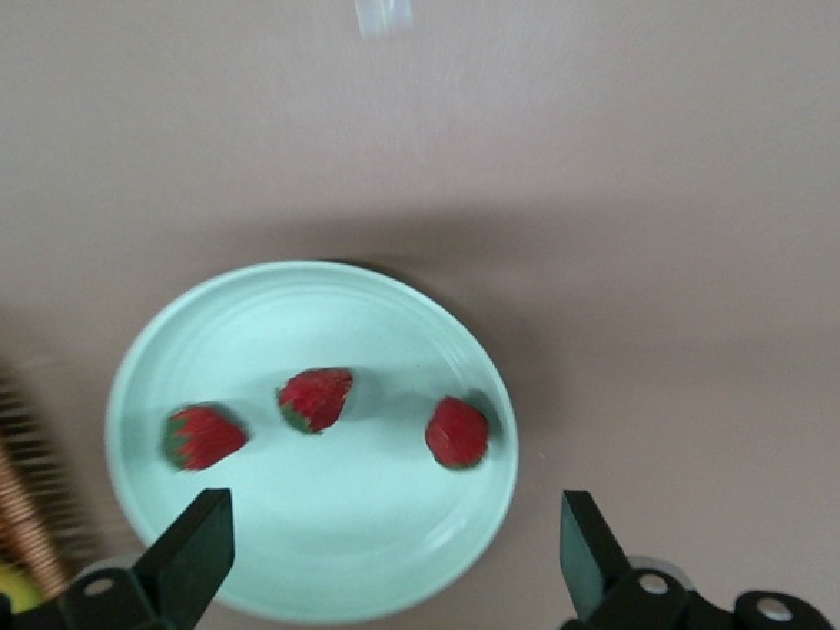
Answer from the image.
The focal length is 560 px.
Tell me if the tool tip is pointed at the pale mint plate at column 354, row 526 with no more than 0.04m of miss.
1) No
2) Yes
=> 1
